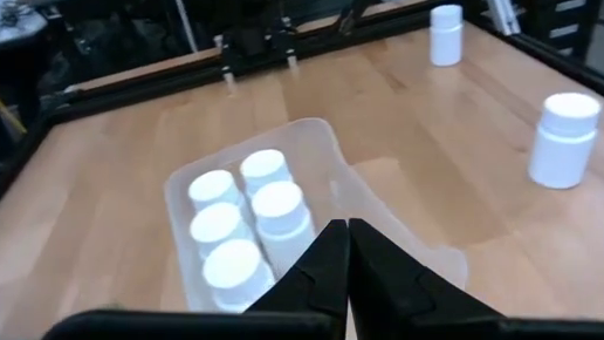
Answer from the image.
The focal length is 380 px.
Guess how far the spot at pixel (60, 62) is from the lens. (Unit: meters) 2.249 meters.
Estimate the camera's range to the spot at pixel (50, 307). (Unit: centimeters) 32.1 centimeters.
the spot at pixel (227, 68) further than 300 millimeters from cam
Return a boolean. True
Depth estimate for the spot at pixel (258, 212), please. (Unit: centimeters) 25.6 centimeters.
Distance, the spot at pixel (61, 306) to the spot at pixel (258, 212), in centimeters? 20.7 centimeters.
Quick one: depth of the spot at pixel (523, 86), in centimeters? 45.0 centimeters.
